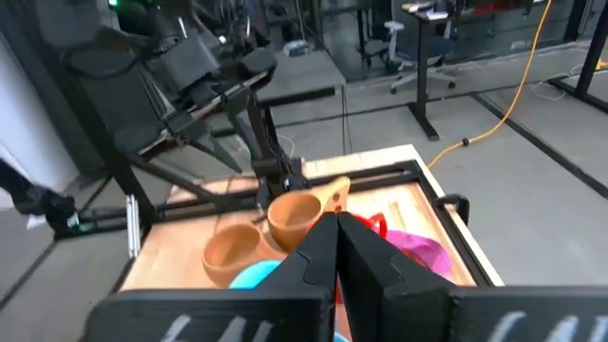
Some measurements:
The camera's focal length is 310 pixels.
Input: What's the depth of the spot at pixel (60, 115) in this frame?
Output: Around 2.63 metres
Input: What's the depth to the spot at pixel (454, 150)?
Output: Around 2.39 metres
Input: Tell me how much more distant the spot at pixel (477, 100) is than the spot at pixel (38, 117).
Output: Around 0.45 metres
Input: Quick one: depth of the spot at pixel (467, 205)?
Output: Around 0.70 metres
Input: Work out how far the spot at pixel (64, 107) is from the camera's viewpoint.
Output: Around 2.62 metres
Input: Depth of the spot at pixel (577, 57) from the viewer?
Output: Around 3.45 metres
Input: How far apart are the spot at pixel (454, 150) and the spot at pixel (38, 117) in real space, point to point?
Output: Around 3.47 metres
